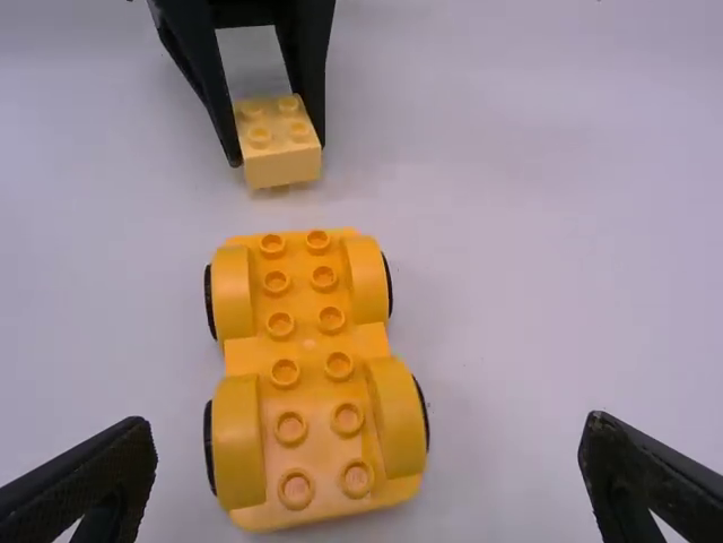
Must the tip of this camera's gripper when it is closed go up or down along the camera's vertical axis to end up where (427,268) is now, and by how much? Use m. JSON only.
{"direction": "up", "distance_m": 0.038}

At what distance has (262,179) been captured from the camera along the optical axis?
0.620ft

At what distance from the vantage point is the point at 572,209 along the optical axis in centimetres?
21.8

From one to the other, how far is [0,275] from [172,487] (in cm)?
10.8

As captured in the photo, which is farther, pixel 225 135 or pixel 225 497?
pixel 225 135

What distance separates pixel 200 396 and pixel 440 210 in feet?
0.426

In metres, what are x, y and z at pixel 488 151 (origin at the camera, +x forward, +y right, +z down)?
(0.237, 0.067, -0.067)

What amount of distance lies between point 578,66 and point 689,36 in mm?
122

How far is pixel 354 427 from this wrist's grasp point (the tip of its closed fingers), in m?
0.030

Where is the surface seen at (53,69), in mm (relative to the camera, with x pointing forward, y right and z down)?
(240, -169, -113)

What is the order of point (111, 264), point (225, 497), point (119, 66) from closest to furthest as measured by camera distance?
point (225, 497) < point (111, 264) < point (119, 66)

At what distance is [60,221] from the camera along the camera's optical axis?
18.3cm

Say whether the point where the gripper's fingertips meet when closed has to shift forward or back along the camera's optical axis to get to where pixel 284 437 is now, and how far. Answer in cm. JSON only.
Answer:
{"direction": "forward", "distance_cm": 2.5}

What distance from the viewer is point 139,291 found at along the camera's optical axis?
0.169 meters

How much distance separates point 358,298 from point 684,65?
0.327 metres

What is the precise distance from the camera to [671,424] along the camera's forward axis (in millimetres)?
159

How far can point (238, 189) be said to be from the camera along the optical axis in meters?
0.203

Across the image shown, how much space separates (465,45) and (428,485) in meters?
0.276

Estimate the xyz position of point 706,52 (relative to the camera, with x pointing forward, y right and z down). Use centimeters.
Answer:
(32.8, 25.6, -16.7)

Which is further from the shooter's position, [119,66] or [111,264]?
[119,66]

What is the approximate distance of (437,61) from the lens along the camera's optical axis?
282 mm

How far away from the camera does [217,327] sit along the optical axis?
0.137m

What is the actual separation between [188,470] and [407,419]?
0.071m

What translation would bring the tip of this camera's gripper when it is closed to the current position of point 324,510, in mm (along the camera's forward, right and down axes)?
(21, -11, 27)

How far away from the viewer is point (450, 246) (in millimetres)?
197

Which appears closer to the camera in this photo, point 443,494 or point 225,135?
point 443,494

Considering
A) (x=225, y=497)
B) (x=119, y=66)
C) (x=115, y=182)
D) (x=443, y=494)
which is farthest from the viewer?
(x=119, y=66)
